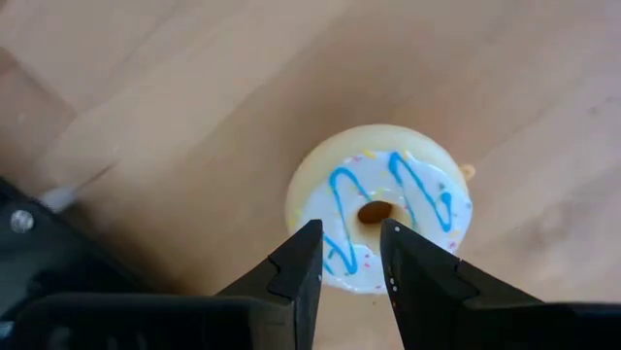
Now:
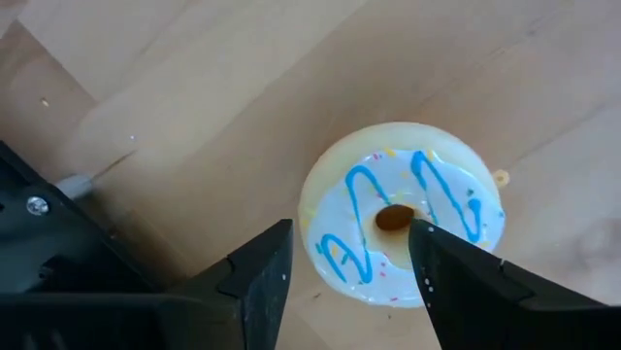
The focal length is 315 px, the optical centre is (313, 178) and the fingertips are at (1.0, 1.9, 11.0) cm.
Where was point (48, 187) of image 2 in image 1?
[30, 201]
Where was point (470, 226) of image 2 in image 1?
[442, 216]
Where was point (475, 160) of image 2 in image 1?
[445, 158]
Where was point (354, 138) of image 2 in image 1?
[336, 141]
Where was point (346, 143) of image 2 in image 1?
[329, 146]
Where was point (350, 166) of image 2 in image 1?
[333, 168]
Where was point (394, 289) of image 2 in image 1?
[378, 278]
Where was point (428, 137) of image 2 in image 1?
[403, 138]
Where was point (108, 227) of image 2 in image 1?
[94, 237]
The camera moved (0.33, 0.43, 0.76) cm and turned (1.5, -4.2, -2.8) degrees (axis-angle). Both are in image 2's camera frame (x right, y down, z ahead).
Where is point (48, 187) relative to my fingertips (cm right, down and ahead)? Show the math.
Same point in image 1: (30, 201)
Lens distortion: small
With the camera's turn undone = (30, 201) rotated by (-1.5, 4.2, 2.8) degrees = (68, 195)
Parallax in x = 68 - 48 = 20 px
Pixels from centre = 68 - 313 = -245 px
Depth = (focal length * move right - pixels from centre * move ahead) / parallax = (315 * 0.33 - (-245) * 0.76) / 20 = (103.95 - (-186.2)) / 20 = 290.15 / 20 = 14.5 cm
Right of the camera ≈ -12.4 cm
Down from the camera ≈ 0.4 cm
From the fingertips = (right, down, depth) - fingertips = (-12.4, 0.4, 14.5) - (1.0, 1.9, 11.0) = (-13.4, -1.5, 3.5) cm
Would closing now pinch that exact spot? no
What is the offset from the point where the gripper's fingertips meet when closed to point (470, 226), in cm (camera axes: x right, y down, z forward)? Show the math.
Same point in image 1: (442, 216)
Lens distortion: small
With the camera's turn undone = (442, 216) rotated by (-1.5, 4.2, 2.8) degrees = (468, 233)
Parallax in y = 233 - 226 = 7 px, too small to triangulate
Depth ≈ 11.3 cm
Right of the camera = (x - centre x) * depth / focal length = (470 - 313) * 11.3 / 315 = 5.6 cm
Down from the camera = (y - centre y) * depth / focal length = (226 - 178) * 11.3 / 315 = 1.7 cm
From the fingertips = (right, down, depth) - fingertips = (5.6, 1.7, 11.3) - (1.0, 1.9, 11.0) = (4.6, -0.2, 0.3) cm
Would closing now pinch that exact spot? maybe
